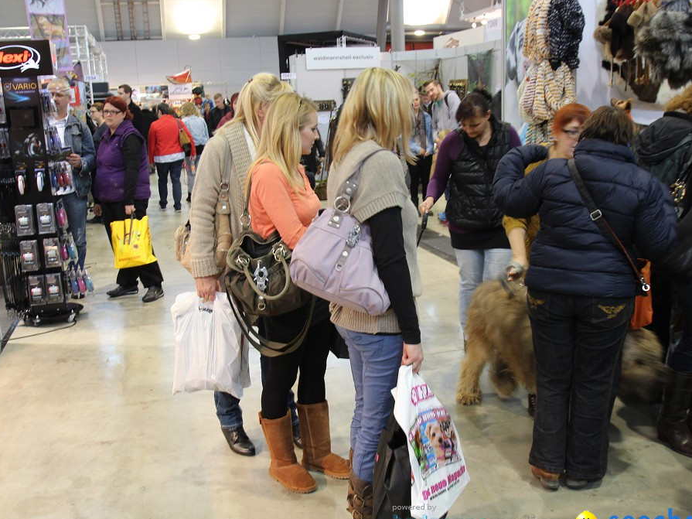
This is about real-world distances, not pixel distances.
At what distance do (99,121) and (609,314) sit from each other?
7077 mm

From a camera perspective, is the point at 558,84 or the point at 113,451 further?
the point at 558,84

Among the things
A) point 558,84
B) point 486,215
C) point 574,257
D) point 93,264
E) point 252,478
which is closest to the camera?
point 574,257

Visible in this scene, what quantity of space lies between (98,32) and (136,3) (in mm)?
1763

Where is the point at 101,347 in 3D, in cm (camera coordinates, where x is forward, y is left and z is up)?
(448, 161, -58)

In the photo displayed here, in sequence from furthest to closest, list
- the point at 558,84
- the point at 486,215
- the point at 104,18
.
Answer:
the point at 104,18, the point at 558,84, the point at 486,215

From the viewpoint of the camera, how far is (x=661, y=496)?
2.55m

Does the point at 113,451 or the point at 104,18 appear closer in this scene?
the point at 113,451

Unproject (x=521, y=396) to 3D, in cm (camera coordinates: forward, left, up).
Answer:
(348, -89, -69)

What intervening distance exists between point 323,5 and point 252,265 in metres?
21.4

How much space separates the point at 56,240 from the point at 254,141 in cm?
275

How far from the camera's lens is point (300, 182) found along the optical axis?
8.07ft

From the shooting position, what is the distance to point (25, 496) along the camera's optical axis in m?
2.74

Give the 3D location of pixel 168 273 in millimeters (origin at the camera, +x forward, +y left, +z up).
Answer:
(6408, 1663, -131)

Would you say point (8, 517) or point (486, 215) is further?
point (486, 215)

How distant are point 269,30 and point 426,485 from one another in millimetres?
23058

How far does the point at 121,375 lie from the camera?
399cm

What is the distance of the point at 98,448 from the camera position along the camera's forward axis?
10.2 feet

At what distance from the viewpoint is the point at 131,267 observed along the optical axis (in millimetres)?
5571

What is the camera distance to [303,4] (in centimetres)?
2200

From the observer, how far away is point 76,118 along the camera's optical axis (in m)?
5.57

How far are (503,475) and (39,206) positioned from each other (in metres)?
3.62

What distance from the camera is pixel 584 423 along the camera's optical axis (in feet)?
8.39
